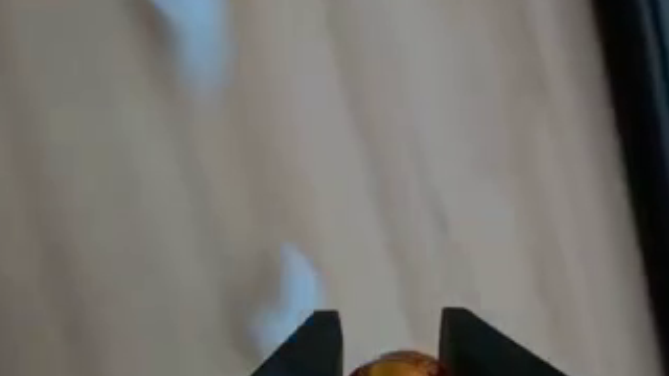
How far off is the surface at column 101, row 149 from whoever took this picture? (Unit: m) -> 0.157 m
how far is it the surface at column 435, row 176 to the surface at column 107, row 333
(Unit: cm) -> 11.4 cm
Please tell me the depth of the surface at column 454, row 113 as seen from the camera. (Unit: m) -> 0.228 m
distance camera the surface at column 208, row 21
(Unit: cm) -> 17.5 cm
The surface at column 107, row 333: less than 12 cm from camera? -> no
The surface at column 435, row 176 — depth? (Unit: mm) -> 221 mm
